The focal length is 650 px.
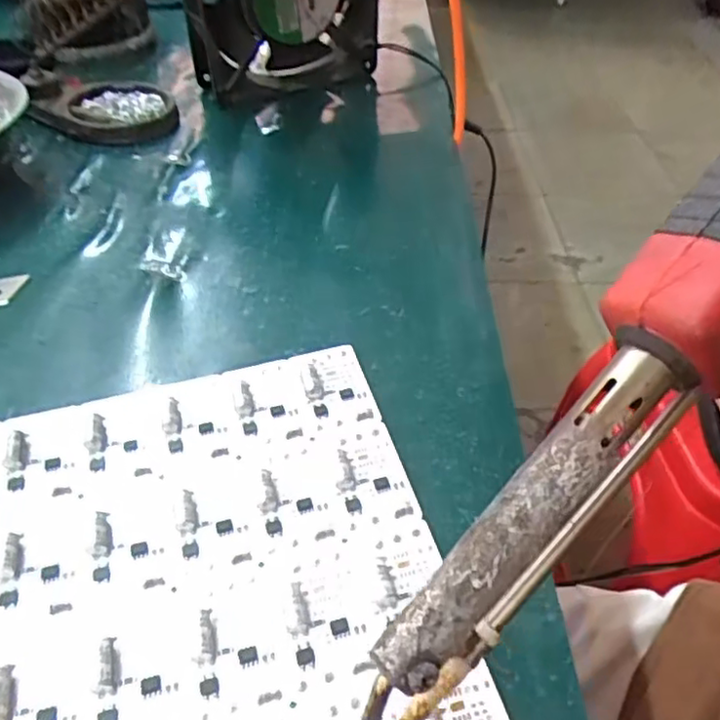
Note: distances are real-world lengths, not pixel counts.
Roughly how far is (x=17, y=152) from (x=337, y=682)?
0.36 metres

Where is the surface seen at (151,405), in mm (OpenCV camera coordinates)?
(-74, 16, 233)

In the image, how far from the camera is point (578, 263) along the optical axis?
150.6 cm

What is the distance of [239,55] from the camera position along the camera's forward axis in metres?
0.44

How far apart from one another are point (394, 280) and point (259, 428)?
0.10 meters

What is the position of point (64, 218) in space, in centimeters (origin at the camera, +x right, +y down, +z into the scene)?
(-15.1, -7.3, 33.5)

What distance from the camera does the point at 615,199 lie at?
1662mm

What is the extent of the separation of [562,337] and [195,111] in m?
0.97

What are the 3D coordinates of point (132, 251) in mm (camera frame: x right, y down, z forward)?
(-109, -52, 314)

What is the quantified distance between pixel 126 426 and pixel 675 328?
0.586 feet

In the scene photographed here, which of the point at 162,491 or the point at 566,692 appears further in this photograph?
the point at 162,491

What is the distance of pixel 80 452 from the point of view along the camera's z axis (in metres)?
0.22

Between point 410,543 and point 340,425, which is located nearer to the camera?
point 410,543

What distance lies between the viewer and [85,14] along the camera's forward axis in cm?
39.2

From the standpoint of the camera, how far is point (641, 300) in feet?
0.44

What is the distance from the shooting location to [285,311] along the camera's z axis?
11.06 inches

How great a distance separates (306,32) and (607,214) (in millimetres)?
1374

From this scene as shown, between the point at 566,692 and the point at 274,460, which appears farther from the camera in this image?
the point at 274,460

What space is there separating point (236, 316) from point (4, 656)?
0.489 feet

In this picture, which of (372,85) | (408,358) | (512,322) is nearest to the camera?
(408,358)

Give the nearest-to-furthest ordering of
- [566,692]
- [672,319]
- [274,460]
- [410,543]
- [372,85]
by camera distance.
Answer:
[672,319] → [566,692] → [410,543] → [274,460] → [372,85]

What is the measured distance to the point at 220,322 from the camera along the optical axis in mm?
278

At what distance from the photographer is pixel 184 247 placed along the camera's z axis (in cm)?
31.5
